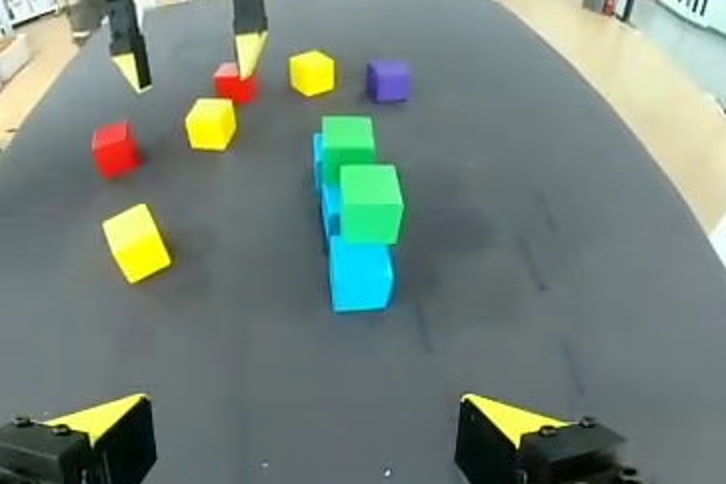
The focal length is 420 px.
the blue cube near (359, 267)/the red cube near (115, 147) closer to camera: the blue cube
the purple cube near (385, 77) range from camera: 13.5 inches
the blue cube near (359, 267) - width: 1.2 inches
